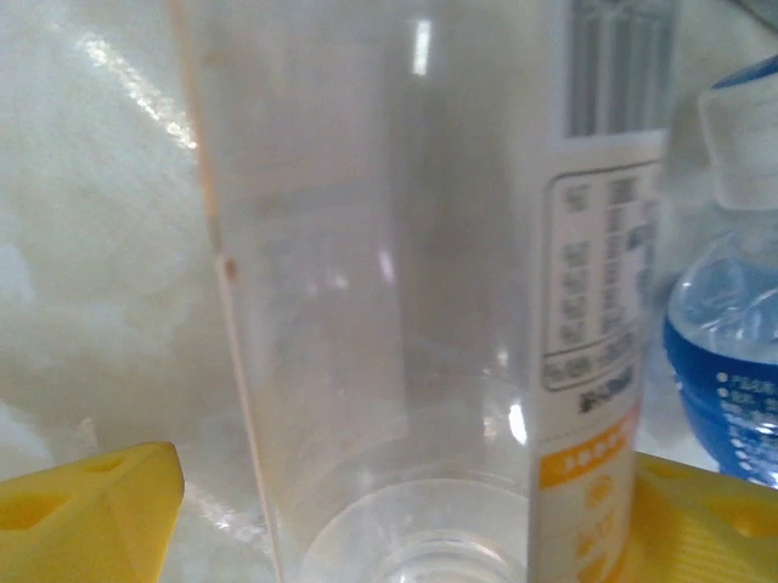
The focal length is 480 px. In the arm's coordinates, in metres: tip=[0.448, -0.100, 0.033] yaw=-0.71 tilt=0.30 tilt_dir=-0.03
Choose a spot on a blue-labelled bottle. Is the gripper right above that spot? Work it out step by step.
Blue-labelled bottle: pixel (729, 389)
Spot straight below the gripper: (368, 427)
Error right in the image ~ 0.058 m
Error up in the image ~ 0.020 m
Image right, in the arm's axes = (cos(yaw), sin(yaw)) = (cos(-0.71), sin(-0.71)) = (0.758, -0.652)
Image up, in the arm's axes = (-sin(yaw), cos(yaw)) = (0.652, 0.758)
Move = error right * image right + error up * image up = 0.058 * (0.758, -0.652) + 0.020 * (0.652, 0.758) = (0.057, -0.023) m
New position = tip + move = (0.448, -0.100) + (0.057, -0.023) = (0.505, -0.123) m
Length of the move = sqrt(0.057**2 + (-0.023)**2) = 0.061 m
Lined up (within 0.02 m)? 0.061 >= 0.02, so no
